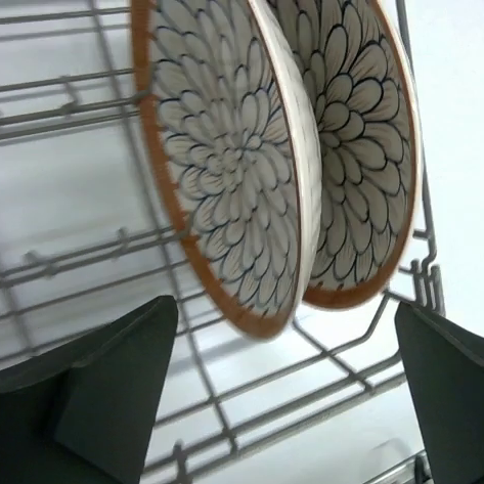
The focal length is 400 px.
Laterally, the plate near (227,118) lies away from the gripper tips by 1.3 in to the left.
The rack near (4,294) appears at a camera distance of 11.4 in.
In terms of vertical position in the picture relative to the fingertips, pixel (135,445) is further down.
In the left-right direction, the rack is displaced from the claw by 8.1 in to the left.
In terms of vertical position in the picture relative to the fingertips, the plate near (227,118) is further up.
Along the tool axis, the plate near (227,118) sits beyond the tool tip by 5.1 in.
